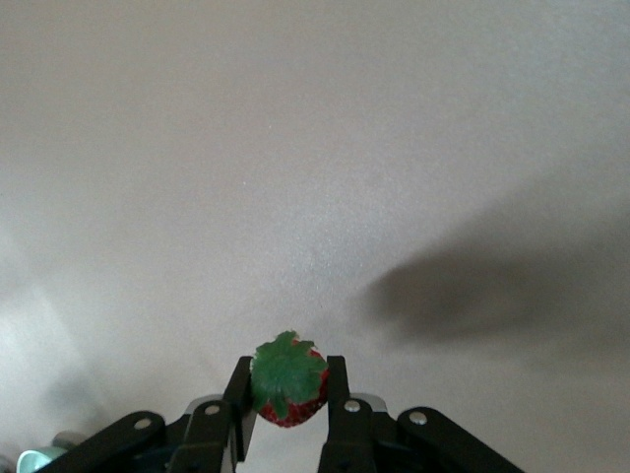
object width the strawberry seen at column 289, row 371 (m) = 0.028
